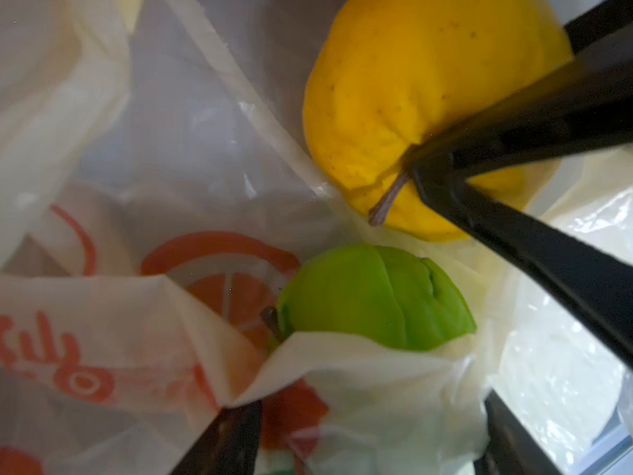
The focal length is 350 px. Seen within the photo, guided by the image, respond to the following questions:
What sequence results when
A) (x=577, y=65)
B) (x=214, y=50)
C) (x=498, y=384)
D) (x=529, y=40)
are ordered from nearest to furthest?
(x=577, y=65)
(x=529, y=40)
(x=214, y=50)
(x=498, y=384)

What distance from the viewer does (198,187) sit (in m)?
0.130

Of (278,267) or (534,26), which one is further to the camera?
(278,267)

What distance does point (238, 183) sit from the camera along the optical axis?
13.2 centimetres

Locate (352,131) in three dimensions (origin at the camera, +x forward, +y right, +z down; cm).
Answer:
(9.0, 1.0, -2.6)

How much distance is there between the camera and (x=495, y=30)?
73 mm

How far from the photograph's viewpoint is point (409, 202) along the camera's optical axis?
9.8 centimetres

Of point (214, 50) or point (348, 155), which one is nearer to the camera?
point (348, 155)

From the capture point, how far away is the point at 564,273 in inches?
2.58

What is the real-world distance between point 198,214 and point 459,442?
0.102 m

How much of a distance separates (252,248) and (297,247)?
0.016 m

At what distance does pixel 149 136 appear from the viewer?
12.3cm

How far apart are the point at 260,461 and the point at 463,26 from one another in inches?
4.31

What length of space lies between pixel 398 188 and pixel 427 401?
49mm

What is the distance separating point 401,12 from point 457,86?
22mm

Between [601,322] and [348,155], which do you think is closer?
[601,322]

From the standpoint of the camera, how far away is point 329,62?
0.090 meters

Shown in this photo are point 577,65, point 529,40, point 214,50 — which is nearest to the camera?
point 577,65

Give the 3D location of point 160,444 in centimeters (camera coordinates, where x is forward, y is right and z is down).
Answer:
(12.3, -4.6, 5.9)

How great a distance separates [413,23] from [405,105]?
1.8 cm

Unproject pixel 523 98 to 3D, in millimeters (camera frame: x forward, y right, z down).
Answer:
(60, 39, -24)

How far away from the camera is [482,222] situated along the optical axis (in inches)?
3.14

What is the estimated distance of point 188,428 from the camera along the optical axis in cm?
11.7
